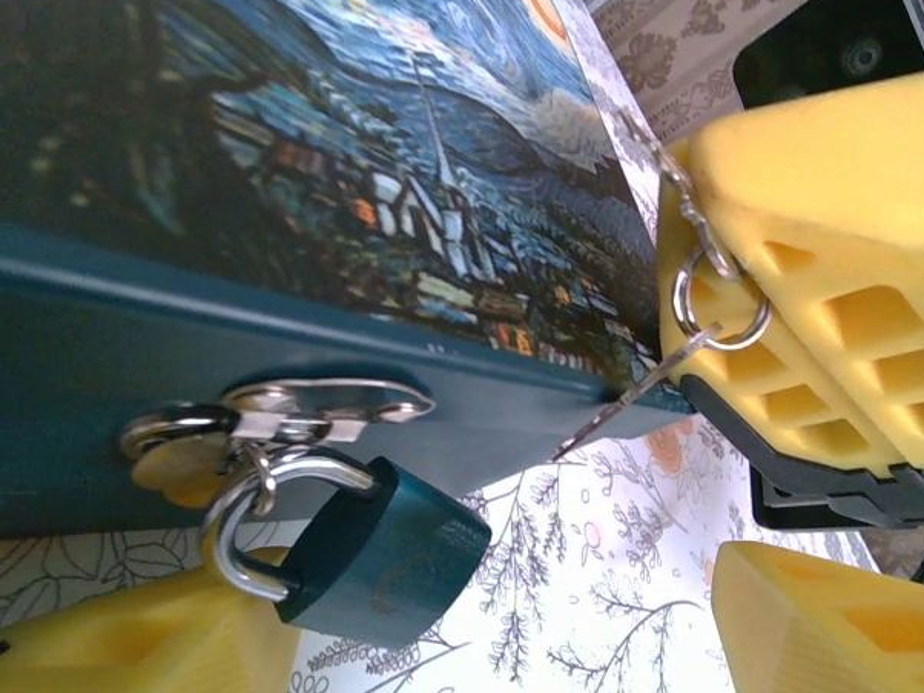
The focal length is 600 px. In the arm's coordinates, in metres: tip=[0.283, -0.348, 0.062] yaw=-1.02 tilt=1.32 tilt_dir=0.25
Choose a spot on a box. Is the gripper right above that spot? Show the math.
Box: pixel (307, 166)
Spot straight below the gripper: (329, 632)
Error right in the picture ≈ -0.059 m
Error up in the picture ≈ 0.014 m
Picture right, in the arm's axes = (cos(yaw), sin(yaw)) = (cos(-1.02), sin(-1.02)) = (0.523, -0.852)
Picture up, in the arm's axes = (-sin(yaw), cos(yaw)) = (0.852, 0.523)
Move = error right × picture right + error up × picture up = -0.059 × (0.523, -0.852) + 0.014 × (0.852, 0.523) = (-0.019, 0.058) m
Target = tip + move = (0.283, -0.348) + (-0.019, 0.058) = (0.264, -0.290) m
Length of the move = √((-0.019)² + 0.058²) = 0.061 m
Lined up (within 0.02 m)? 0.061 ≥ 0.02, so no
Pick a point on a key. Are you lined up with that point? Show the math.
Key: pixel (614, 407)
Spot straight below the gripper: (329, 632)
Error right in the picture ≈ -0.006 m (measured in the arm's xy plane; from this camera angle, the point appears right of the landing spot)
Error up in the picture ≈ 0.014 m
Picture right, in the arm's axes = (cos(yaw), sin(yaw)) = (cos(-1.02), sin(-1.02)) = (0.523, -0.852)
Picture up, in the arm's axes = (-sin(yaw), cos(yaw)) = (0.852, 0.523)
Move = error right × picture right + error up × picture up = -0.006 × (0.523, -0.852) + 0.014 × (0.852, 0.523) = (0.009, 0.012) m
Target = tip + move = (0.283, -0.348) + (0.009, 0.012) = (0.292, -0.336) m
Length of the move = √(0.009² + 0.012²) = 0.015 m
Lined up (within 0.02 m)? 0.015 < 0.02, so yes
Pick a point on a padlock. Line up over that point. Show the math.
Padlock: pixel (376, 558)
Spot straight below the gripper: (329, 632)
Error right in the picture ≈ -0.027 m (measured in the arm's xy plane; from this camera angle, the point appears right of the landing spot)
Error up in the picture ≈ -0.007 m (measured in the arm's xy plane; from this camera angle, the point appears above the landing spot)
Picture right, in the arm's axes = (cos(yaw), sin(yaw)) = (cos(-1.02), sin(-1.02)) = (0.523, -0.852)
Picture up, in the arm's axes = (-sin(yaw), cos(yaw)) = (0.852, 0.523)
Move = error right × picture right + error up × picture up = -0.027 × (0.523, -0.852) + (-0.007) × (0.852, 0.523) = (-0.020, 0.019) m
Target = tip + move = (0.283, -0.348) + (-0.020, 0.019) = (0.263, -0.329) m
Length of the move = √((-0.020)² + 0.019²) = 0.028 m
Already lined up (within 0.02 m)? 0.028 ≥ 0.02, so no
